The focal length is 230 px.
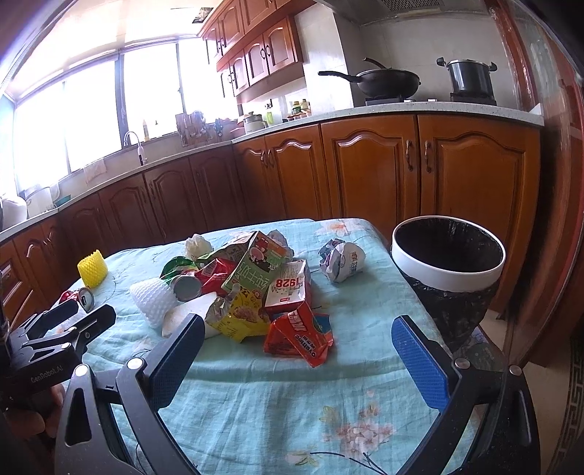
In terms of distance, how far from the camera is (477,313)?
24.1cm

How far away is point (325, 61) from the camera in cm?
96.0

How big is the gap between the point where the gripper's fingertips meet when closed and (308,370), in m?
0.09

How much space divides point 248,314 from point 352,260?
0.485 feet

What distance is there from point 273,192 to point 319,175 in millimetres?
424

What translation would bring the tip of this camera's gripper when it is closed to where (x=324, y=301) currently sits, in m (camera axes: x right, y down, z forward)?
(0.032, 0.024, 0.138)

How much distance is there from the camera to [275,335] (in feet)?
0.65

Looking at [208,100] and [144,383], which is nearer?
[144,383]

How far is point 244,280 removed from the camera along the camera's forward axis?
25.5cm

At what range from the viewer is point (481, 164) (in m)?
0.49

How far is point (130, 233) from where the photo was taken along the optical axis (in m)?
1.25

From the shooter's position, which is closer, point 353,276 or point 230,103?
point 353,276

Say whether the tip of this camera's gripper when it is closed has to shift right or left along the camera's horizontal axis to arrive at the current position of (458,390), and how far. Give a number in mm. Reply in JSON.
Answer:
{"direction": "right", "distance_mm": 51}

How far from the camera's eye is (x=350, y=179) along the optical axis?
926mm

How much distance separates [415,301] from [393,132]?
2.260 feet

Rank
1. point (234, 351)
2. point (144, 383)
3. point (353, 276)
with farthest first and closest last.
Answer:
point (353, 276)
point (234, 351)
point (144, 383)

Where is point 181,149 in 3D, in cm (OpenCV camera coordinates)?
(-100.8, -89.5, 164.5)

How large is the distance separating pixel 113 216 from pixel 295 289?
1549 millimetres

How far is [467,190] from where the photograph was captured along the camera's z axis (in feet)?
1.86

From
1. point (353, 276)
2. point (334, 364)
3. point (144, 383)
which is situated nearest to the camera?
point (144, 383)

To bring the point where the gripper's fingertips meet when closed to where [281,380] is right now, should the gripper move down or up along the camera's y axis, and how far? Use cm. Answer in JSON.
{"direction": "down", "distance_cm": 7.9}

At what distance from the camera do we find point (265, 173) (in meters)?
1.37

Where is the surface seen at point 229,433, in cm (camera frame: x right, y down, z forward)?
(-5.4, 14.6, 13.1)

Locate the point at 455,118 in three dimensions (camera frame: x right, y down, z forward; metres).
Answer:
(0.498, -0.418, 0.482)

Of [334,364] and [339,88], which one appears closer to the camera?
[334,364]

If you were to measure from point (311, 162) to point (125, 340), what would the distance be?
1.04m

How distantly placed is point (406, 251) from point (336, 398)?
0.990 ft
